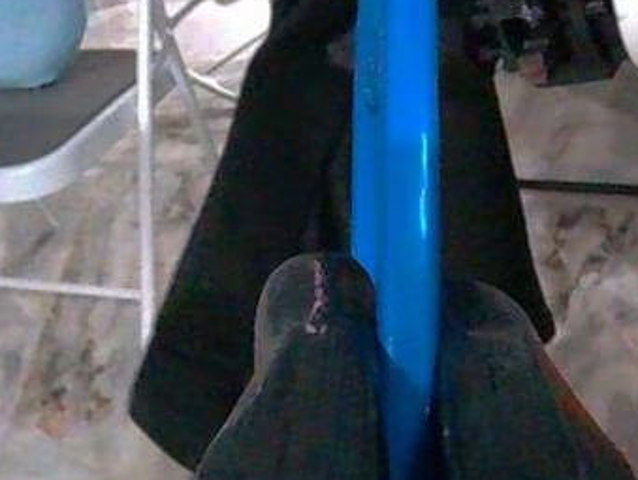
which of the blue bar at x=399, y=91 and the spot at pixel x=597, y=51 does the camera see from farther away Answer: the spot at pixel x=597, y=51
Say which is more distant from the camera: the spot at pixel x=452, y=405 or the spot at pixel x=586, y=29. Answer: the spot at pixel x=586, y=29
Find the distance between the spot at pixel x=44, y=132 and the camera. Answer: 87.8 centimeters
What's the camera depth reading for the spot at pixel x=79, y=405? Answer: 106.5 centimeters
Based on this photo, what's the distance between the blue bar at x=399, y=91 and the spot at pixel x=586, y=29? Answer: 19.1 centimeters
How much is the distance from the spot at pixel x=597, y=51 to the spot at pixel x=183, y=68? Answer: 90.0 centimeters
